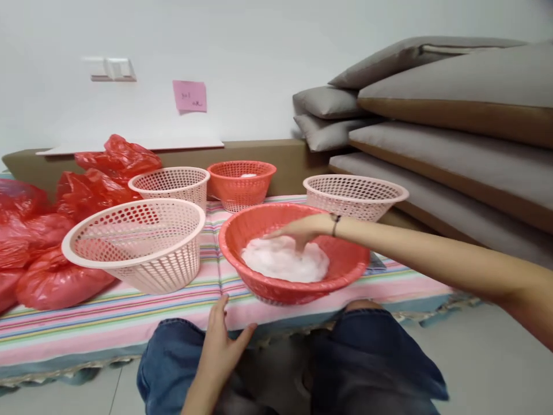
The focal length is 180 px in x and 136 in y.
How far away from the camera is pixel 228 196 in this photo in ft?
2.51

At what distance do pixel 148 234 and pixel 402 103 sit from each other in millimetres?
918

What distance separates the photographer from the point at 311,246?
52.3 centimetres

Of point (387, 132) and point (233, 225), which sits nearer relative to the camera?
point (233, 225)

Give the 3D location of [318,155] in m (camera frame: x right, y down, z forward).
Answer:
(0.219, -0.380, 1.095)

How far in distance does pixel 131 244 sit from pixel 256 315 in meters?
0.45

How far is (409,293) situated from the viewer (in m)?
0.61

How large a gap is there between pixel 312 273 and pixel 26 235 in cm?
92.8

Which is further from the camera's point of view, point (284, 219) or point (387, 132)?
point (387, 132)

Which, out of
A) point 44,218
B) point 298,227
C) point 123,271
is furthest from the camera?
point 44,218

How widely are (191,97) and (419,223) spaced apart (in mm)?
1137

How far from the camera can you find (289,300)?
1.287 ft

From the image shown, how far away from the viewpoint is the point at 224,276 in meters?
0.59

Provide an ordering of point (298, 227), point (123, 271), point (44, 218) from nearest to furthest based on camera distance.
point (298, 227) < point (123, 271) < point (44, 218)

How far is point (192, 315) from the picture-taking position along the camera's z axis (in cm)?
44.7

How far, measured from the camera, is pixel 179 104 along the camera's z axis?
0.78 meters

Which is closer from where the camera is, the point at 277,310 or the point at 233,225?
the point at 233,225

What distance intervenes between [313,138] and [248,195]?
457mm

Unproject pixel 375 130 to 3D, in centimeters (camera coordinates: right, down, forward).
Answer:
(33.0, -35.2, 72.6)

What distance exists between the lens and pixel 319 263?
47.9 centimetres

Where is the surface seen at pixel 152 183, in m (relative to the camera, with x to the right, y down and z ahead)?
(-0.513, -0.134, 0.677)

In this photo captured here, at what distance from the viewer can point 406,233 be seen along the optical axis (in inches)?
11.17

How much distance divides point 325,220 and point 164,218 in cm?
46.9
